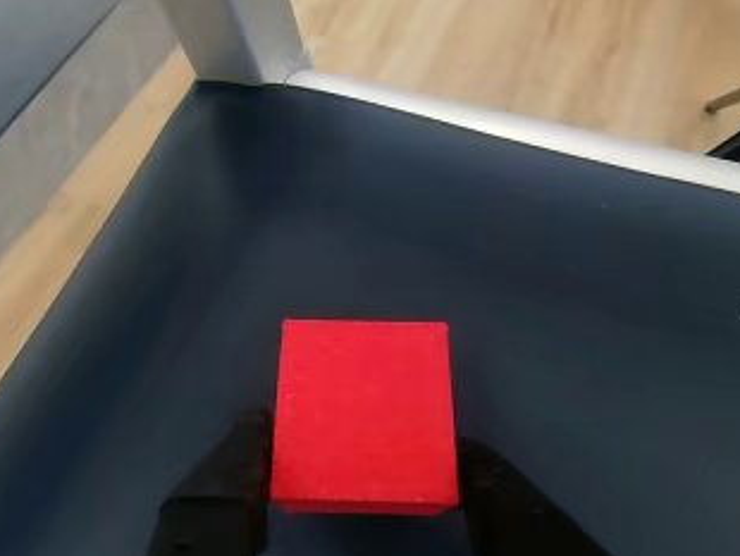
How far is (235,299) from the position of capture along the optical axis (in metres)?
0.172

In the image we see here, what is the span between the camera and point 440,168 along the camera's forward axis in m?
0.185

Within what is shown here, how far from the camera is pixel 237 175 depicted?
0.190m

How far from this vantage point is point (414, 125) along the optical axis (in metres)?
0.192

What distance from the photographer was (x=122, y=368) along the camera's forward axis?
167 millimetres

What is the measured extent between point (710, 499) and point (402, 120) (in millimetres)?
132

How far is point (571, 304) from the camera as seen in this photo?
0.535ft

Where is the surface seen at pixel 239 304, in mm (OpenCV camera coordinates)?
(-38, 8, 171)

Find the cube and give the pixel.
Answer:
[364,414]

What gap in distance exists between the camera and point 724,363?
154mm

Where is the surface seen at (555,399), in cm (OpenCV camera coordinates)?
(4.6, 3.0, 15.3)

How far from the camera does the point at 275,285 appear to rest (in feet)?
0.568
